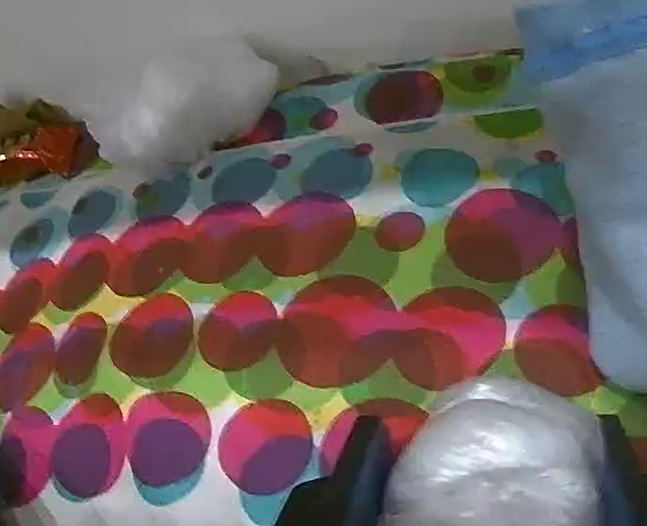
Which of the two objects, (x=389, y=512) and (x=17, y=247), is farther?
(x=17, y=247)

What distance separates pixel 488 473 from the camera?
0.090 meters

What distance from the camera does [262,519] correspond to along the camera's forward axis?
0.423ft

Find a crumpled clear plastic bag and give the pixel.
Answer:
(490, 522)

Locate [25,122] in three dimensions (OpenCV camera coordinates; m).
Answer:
(-0.149, -0.066, 0.252)

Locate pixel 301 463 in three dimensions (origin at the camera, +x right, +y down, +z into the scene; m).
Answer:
(-0.007, 0.048, 0.135)

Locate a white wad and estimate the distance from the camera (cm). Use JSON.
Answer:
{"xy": [189, 97], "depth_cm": 19.7}

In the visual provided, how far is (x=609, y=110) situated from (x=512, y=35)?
11.9cm

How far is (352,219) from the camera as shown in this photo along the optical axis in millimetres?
177

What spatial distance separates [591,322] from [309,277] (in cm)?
8.0

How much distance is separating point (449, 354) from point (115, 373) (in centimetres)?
10.2

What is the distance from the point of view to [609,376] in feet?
0.383

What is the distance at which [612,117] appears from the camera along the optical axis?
98mm

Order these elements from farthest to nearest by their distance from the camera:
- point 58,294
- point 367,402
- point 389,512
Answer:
point 58,294, point 367,402, point 389,512

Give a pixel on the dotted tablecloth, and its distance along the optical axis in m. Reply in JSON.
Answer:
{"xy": [207, 305], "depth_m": 0.174}

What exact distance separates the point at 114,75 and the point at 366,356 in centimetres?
17.9

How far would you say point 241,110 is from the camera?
0.207m

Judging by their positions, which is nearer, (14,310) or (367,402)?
(367,402)

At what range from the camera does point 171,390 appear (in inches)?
6.29

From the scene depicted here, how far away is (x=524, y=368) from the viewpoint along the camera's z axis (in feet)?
0.428

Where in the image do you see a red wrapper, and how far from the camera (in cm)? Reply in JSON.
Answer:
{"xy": [28, 144], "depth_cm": 25.0}
